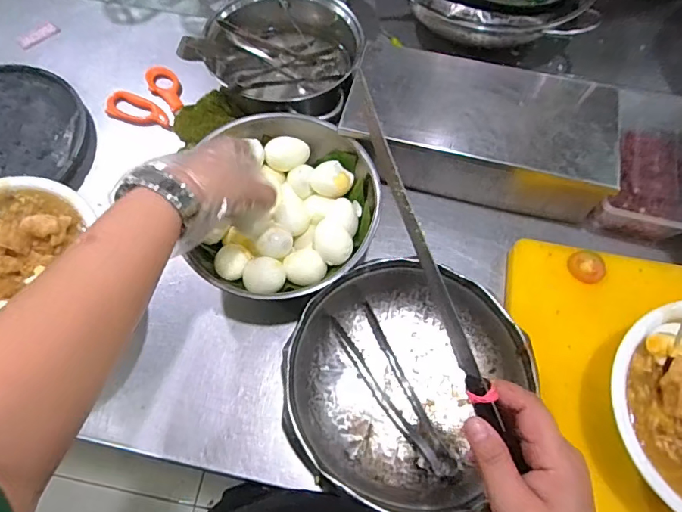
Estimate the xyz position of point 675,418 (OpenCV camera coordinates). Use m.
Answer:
(0.283, 0.138, 0.404)

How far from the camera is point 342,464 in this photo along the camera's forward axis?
1.475 feet

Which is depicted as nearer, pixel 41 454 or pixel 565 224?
pixel 41 454

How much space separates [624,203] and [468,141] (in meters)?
0.21

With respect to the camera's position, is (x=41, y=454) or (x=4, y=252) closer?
(x=41, y=454)

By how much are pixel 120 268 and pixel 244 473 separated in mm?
254

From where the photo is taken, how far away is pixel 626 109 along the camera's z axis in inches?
24.48

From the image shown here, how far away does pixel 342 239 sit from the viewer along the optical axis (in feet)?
1.63

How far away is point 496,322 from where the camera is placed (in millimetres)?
474

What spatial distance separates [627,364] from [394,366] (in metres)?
0.21

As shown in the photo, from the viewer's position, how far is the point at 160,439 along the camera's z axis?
47.4 centimetres

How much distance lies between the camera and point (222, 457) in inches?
18.47

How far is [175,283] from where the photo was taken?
1.780ft

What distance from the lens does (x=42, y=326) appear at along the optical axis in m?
0.29

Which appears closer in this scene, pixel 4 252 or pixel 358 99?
pixel 4 252

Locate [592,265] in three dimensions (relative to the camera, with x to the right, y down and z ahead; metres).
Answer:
(0.282, 0.011, 0.533)

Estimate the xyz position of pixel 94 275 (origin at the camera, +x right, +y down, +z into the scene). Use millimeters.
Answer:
(-164, 13, 311)

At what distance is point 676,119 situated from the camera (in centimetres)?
60.9

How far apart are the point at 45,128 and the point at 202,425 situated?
45.1 cm

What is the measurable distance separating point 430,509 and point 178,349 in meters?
0.30

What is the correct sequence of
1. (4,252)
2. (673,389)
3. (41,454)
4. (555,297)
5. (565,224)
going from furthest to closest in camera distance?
1. (565,224)
2. (555,297)
3. (4,252)
4. (673,389)
5. (41,454)

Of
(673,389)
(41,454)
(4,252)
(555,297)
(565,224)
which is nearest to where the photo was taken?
(41,454)

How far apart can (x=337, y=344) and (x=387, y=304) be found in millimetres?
72
